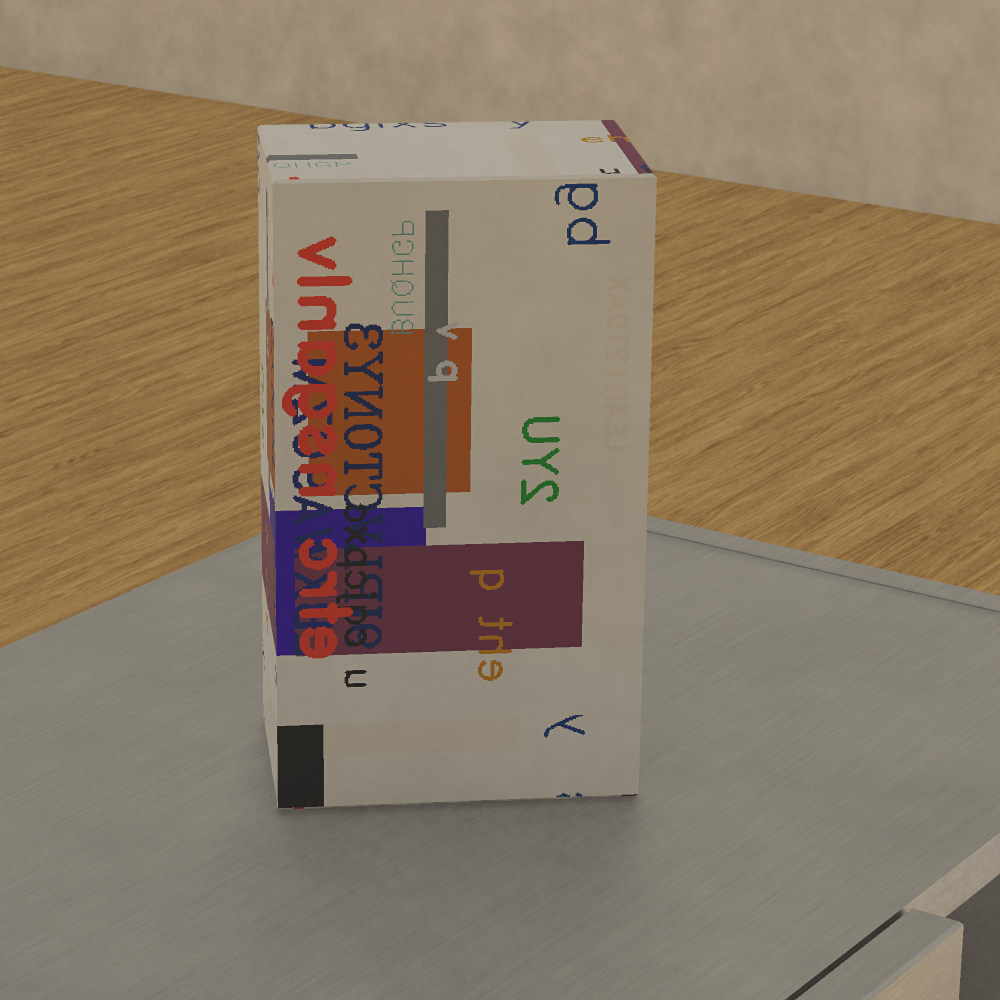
pixel 683,499 camera depth (centimeters) = 305
pixel 870,732 camera depth (centimeters) = 89
the box at 453,459 camera depth (centimeters) = 81
pixel 297,854 camera depth (centimeters) = 82
pixel 569,106 camera depth (centimeters) = 434
pixel 859,334 camera depth (centimeters) = 358
pixel 572,346-pixel 243,471 closer to camera = pixel 572,346
pixel 569,106 distance from the box at 453,459 (centimeters) = 357
